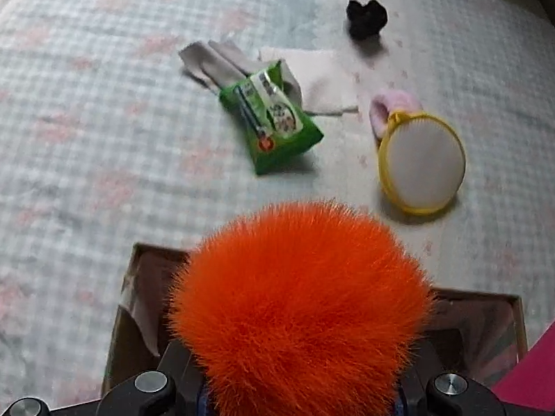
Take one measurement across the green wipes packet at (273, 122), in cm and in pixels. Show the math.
Real span ≈ 9.7 cm
Opposite edges: (250, 76), (292, 158)
Span in the image = sqrt((292 - 250)^2 + (158 - 76)^2) = 92 px
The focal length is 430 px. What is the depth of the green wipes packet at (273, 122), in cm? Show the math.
Distance from the camera = focal length * real span / span in the image = 430 * 9.7 / 92 = 45.3 cm
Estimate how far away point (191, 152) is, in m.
0.430
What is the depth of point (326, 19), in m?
0.565
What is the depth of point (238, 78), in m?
0.474
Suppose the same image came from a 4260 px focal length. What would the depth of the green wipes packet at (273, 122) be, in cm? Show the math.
Distance from the camera = focal length * real span / span in the image = 4260 * 9.7 / 92 = 449.2 cm
